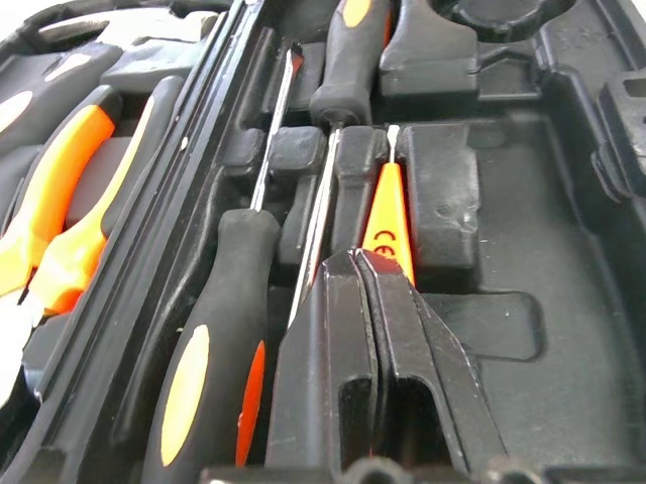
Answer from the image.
Q: Check whether the distance from the camera to the slim orange tester screwdriver @ (x=387, y=217) exceeds 7 cm.
A: yes
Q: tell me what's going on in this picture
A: a dark gripper is reaching into an open black toolbox that holds several hand tools with black and orange handles.
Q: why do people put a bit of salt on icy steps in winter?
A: salt lowers the freezing point of water, so it helps the ice melt and makes the steps less slippery.
Q: Is it more than 5 cm from the camera to the surface at (x=75, y=457)?
A: yes
Q: Compare the depth of the surface at (x=16, y=240) and the surface at (x=359, y=300). Which is farther?
A: the surface at (x=16, y=240)
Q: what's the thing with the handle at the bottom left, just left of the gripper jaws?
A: it's a screwdriver with a chunky black handle.
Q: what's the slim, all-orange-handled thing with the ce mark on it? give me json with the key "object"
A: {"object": "tester screwdriver"}
